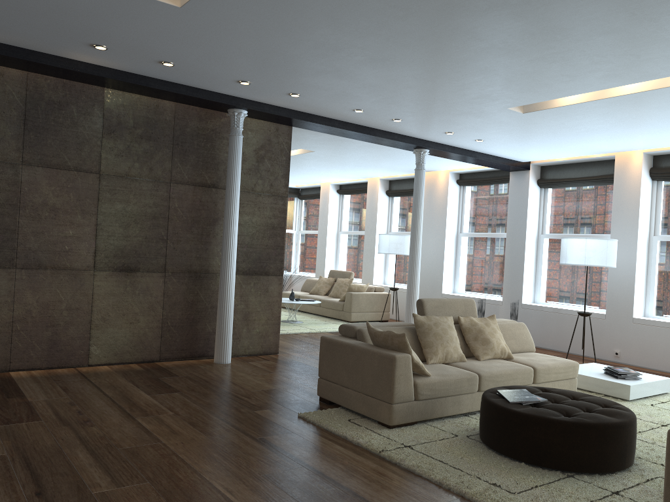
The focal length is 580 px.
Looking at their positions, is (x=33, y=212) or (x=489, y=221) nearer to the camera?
(x=33, y=212)

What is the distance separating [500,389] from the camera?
4499 mm

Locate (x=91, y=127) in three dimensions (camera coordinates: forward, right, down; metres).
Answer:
(5.95, -2.50, -1.27)

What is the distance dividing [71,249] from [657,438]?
559 cm

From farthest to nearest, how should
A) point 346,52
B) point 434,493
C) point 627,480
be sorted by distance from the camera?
point 346,52, point 627,480, point 434,493

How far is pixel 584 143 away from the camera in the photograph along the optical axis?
7768mm

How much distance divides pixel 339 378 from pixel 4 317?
3.28 m

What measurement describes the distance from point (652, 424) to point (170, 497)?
4121mm

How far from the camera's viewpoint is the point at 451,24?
4.08 meters

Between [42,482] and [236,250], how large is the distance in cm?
376

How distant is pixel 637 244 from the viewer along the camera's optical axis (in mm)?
8152

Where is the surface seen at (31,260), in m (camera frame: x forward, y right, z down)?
(5.66, -2.97, 0.09)

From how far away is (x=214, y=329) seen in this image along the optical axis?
6.84 m

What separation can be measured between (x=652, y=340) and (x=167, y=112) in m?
6.93

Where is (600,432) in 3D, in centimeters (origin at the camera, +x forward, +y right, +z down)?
(370, 169, 116)

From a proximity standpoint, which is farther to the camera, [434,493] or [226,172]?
[226,172]

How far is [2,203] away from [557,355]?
24.4ft

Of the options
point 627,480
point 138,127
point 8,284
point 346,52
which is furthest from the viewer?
point 138,127

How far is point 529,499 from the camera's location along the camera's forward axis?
3.28 meters

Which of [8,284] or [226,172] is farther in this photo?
[226,172]

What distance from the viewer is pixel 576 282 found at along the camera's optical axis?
922 cm

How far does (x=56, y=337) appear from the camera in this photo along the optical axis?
5.82m

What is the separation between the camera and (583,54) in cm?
451
